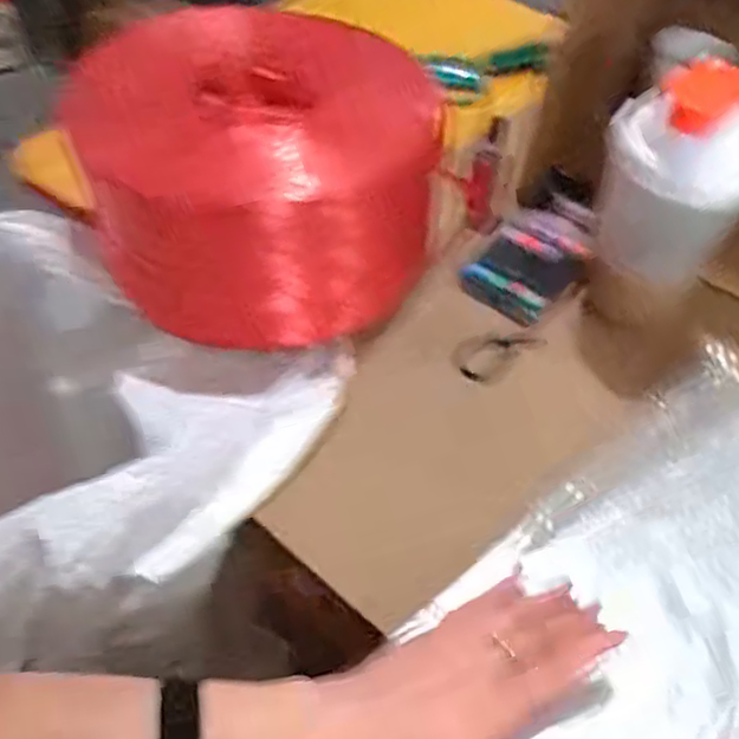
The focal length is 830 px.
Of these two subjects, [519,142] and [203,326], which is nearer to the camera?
[203,326]

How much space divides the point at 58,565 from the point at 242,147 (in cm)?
28.0

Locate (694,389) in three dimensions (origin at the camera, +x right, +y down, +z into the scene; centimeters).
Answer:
(23.7, 1.5, 59.9)

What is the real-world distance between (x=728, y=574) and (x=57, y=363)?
1.757 feet

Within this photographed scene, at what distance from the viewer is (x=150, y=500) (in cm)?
49.7

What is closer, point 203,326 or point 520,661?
point 520,661

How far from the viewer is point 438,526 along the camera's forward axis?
584 millimetres

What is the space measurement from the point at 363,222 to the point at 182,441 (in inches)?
7.47

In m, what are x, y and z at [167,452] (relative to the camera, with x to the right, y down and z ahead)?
(-0.123, 0.050, 0.510)

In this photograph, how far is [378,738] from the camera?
426 mm

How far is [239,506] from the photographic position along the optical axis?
508 mm

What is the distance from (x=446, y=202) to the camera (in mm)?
659

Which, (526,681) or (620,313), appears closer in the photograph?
(526,681)

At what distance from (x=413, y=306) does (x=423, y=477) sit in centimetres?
13.2

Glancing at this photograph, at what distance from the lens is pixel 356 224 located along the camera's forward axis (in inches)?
22.13

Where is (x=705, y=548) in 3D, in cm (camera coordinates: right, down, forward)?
(21.2, 11.3, 51.7)

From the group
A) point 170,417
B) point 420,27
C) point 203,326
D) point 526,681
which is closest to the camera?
point 526,681

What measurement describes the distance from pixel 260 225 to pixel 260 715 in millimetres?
282

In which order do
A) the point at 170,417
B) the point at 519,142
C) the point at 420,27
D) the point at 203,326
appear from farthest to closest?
1. the point at 420,27
2. the point at 519,142
3. the point at 203,326
4. the point at 170,417

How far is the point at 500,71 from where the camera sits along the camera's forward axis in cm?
92.3

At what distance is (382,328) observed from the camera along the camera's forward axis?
62.4 cm

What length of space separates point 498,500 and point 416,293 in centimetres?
17.0

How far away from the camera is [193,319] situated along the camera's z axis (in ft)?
1.978
